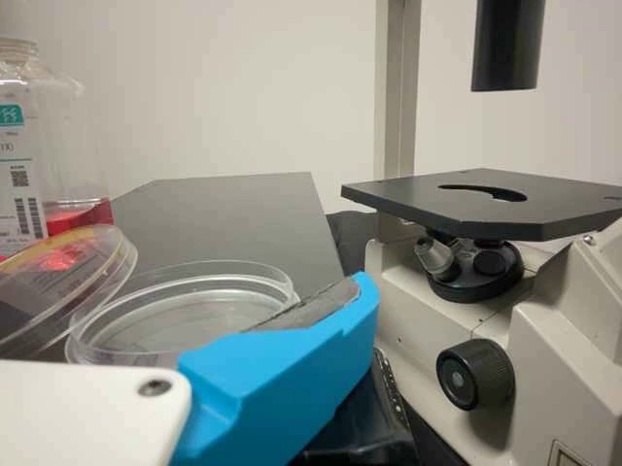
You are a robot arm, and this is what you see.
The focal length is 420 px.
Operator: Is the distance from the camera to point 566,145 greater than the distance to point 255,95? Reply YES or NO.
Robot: NO.
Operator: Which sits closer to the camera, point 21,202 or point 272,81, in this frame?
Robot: Point 21,202.
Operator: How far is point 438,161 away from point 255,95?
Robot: Around 423 mm.
